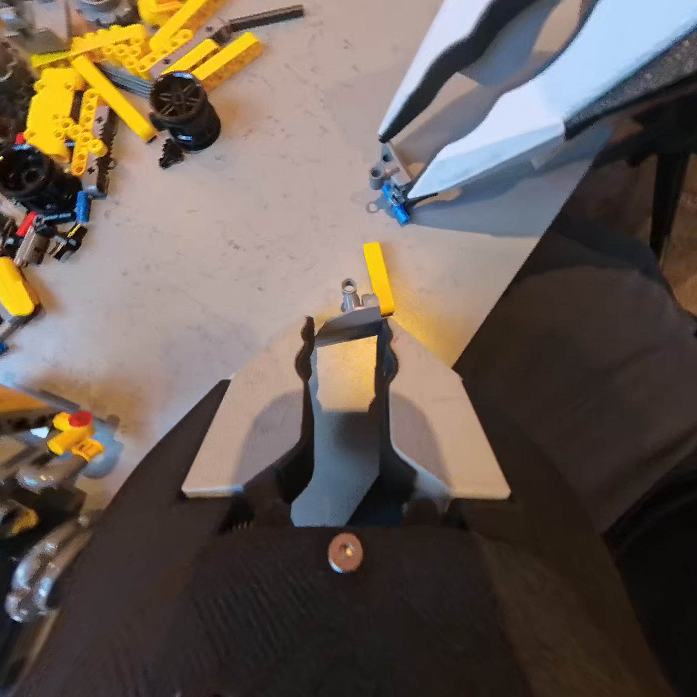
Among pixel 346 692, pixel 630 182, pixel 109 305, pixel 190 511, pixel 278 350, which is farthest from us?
pixel 630 182

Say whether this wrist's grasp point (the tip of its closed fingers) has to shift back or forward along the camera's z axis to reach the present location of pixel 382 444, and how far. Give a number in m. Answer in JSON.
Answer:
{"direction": "back", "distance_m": 0.076}

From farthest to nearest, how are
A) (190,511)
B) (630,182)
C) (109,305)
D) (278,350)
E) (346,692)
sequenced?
1. (630,182)
2. (109,305)
3. (278,350)
4. (190,511)
5. (346,692)

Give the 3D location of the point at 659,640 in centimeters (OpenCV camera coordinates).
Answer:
(16.3, 15.3, 15.3)

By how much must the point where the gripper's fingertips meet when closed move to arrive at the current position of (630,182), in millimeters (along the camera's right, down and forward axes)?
(833, -474, 710)

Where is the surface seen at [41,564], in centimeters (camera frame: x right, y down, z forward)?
(-11.6, 8.2, 11.1)

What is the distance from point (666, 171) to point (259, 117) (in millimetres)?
1006

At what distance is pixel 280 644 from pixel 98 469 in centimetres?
16.4

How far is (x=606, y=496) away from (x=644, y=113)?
100.7 cm

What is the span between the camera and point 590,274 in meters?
0.241

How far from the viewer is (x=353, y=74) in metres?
0.177

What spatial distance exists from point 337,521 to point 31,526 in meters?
0.134

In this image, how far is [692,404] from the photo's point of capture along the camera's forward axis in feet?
0.708

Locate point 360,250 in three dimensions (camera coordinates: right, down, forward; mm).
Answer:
(7, -54, 162)

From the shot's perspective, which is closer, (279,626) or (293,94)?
(279,626)

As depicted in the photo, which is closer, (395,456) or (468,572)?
(468,572)

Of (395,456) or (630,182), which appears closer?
(395,456)

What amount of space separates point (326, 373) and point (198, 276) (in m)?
0.091

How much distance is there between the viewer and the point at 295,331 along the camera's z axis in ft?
0.388

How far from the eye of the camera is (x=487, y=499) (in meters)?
0.062

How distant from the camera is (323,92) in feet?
0.577

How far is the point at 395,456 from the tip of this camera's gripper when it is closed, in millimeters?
92

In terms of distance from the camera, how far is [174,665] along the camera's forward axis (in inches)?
1.52

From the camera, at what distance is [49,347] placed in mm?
161

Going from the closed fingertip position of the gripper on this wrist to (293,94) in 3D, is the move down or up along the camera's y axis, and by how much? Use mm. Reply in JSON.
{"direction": "up", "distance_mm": 139}

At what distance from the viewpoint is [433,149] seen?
0.552 ft

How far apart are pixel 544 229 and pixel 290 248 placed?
14.0cm
